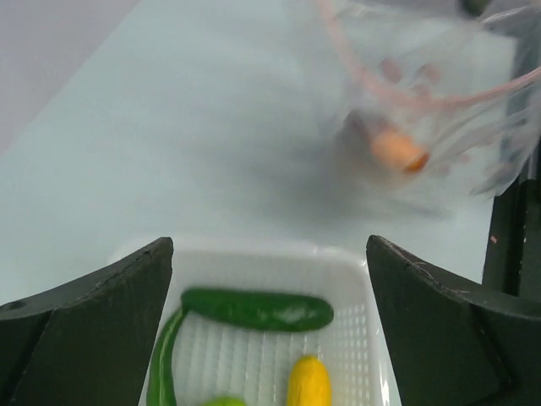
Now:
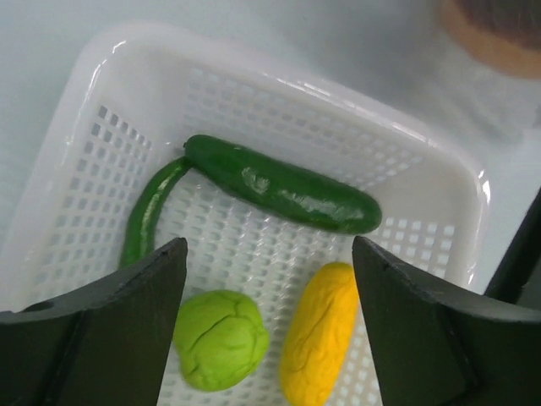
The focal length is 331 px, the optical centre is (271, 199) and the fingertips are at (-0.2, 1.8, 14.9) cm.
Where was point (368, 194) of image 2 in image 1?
[319, 297]
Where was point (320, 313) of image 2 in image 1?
[295, 401]
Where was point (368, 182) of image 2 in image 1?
[313, 288]
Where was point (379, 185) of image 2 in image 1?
[322, 288]
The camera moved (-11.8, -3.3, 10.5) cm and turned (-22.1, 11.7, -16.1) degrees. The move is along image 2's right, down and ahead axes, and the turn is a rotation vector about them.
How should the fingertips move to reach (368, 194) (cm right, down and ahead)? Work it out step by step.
Same point in image 1: (319, 297)
Lens distortion: small
Corrected for the turn = (319, 297) rotated by (22.1, -11.7, 16.1) degrees = (240, 167)
Disparity in x = 240 - 368 = -128 px
Pixels from centre = 240 - 271 = -31 px
Depth = (focal length × move right - pixels from centre × move ahead) / disparity = (331 × (-11.8) - (-31) × 10.5) / (-128) = (-3905.8 - (-325.5)) / (-128) = -3580.3 / (-128) = 28.0 cm
Right of the camera = (x - centre x) × depth / focal length = (368 - 271) × 28.0 / 331 = 8.2 cm
Down from the camera = (y - centre y) × depth / focal length = (194 - 199) × 28.0 / 331 = -0.4 cm
Offset = (right, down, depth) - fingertips = (8.2, -0.4, 28.0) - (-0.2, 1.8, 14.9) = (8.4, -2.2, 13.1) cm
Is that point where the fingertips would close? no
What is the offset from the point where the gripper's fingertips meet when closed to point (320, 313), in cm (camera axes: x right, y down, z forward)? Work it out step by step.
Same point in image 1: (295, 401)
Lens distortion: small
Corrected for the turn = (295, 401) rotated by (22.1, -11.7, 16.1) degrees = (195, 246)
Disparity in x = 195 - 320 = -125 px
Pixels from centre = 195 - 271 = -76 px
Depth = (focal length × move right - pixels from centre × move ahead) / disparity = (331 × (-11.8) - (-76) × 10.5) / (-125) = (-3905.8 - (-798)) / (-125) = -3107.8 / (-125) = 24.9 cm
Right of the camera = (x - centre x) × depth / focal length = (320 - 271) × 24.9 / 331 = 3.7 cm
Down from the camera = (y - centre y) × depth / focal length = (313 - 199) × 24.9 / 331 = 8.6 cm
Offset = (right, down, depth) - fingertips = (3.7, 8.6, 24.9) - (-0.2, 1.8, 14.9) = (3.9, 6.8, 10.0) cm
Is that point where the fingertips would close? no
